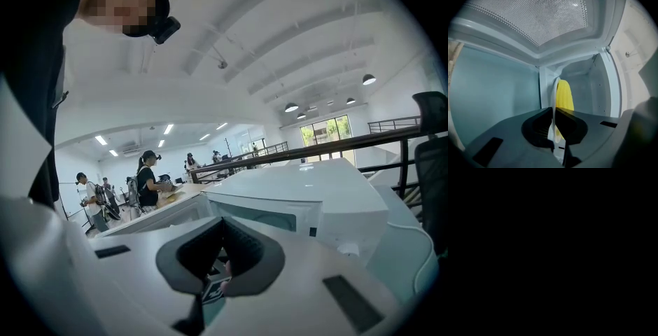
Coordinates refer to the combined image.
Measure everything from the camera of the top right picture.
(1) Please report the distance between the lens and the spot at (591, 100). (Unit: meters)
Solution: 0.305 m.
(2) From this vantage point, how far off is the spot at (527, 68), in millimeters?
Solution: Estimated at 156 mm.
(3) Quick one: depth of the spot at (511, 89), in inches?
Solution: It's about 4.2 in away.
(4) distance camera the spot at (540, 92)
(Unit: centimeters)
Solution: That's 19.5 cm.
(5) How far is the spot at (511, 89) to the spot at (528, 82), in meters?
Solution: About 0.054 m.
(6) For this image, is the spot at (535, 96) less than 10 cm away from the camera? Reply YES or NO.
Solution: NO
